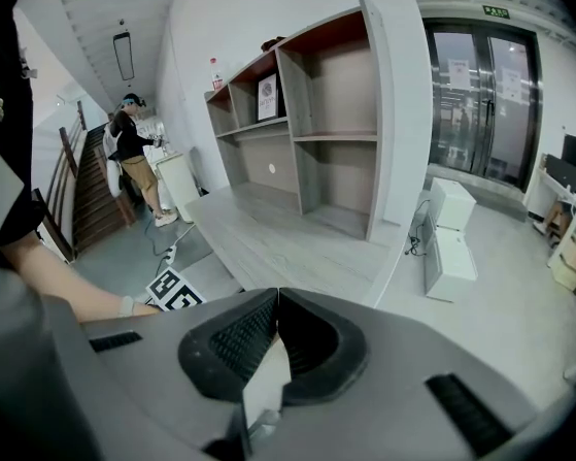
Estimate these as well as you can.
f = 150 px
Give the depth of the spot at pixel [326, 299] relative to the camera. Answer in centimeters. 9.3 cm
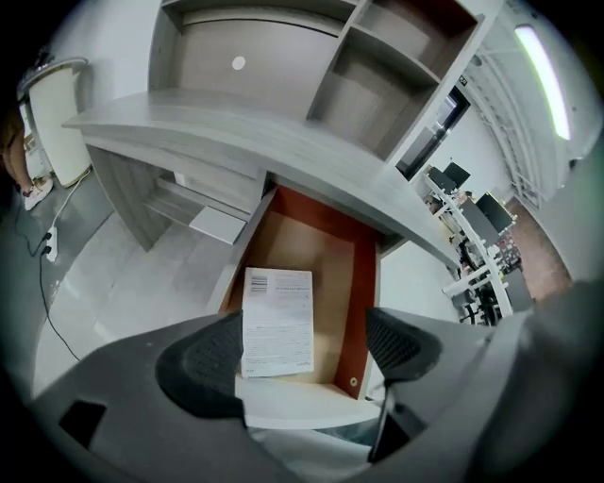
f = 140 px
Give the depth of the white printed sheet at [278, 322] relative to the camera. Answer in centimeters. 15.5 cm
